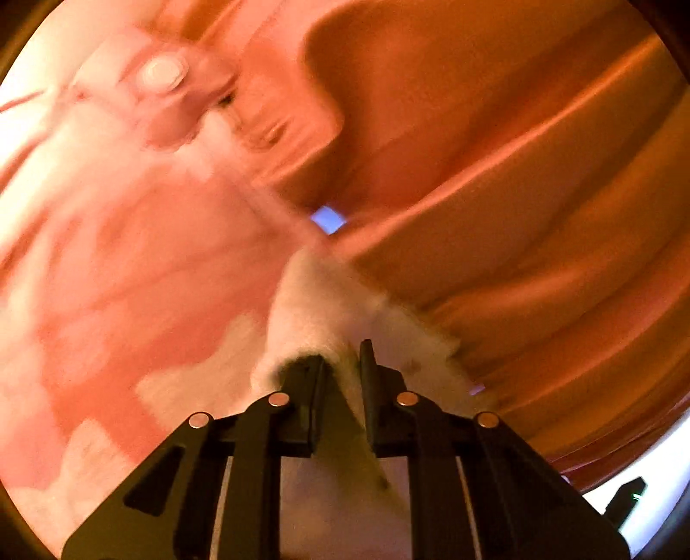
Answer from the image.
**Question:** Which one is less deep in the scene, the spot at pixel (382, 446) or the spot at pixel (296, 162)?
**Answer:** spot at pixel (382, 446)

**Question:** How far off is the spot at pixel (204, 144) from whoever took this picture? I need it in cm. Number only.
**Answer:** 23.6

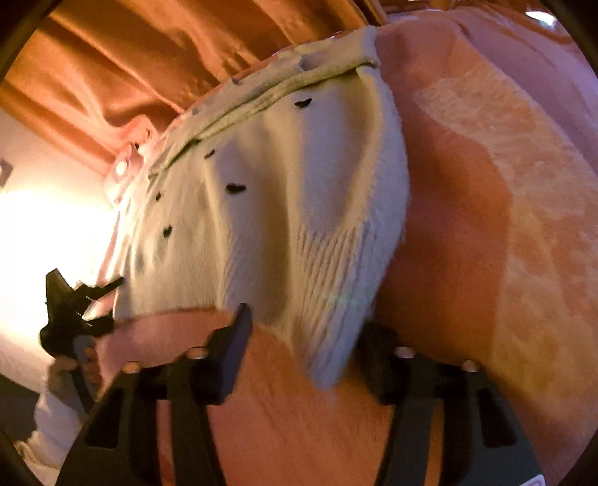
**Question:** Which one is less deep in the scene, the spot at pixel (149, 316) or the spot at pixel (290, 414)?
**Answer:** spot at pixel (290, 414)

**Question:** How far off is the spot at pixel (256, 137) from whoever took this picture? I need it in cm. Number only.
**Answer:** 21.3

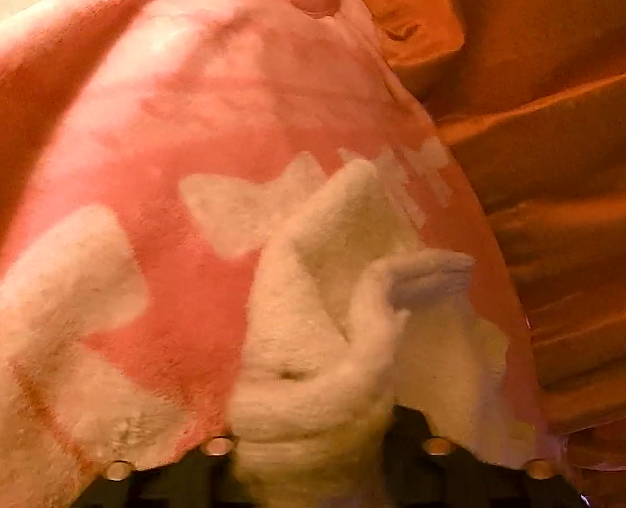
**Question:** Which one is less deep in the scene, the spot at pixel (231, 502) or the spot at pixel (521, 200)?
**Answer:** spot at pixel (231, 502)

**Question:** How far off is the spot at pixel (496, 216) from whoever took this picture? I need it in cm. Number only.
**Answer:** 47.3

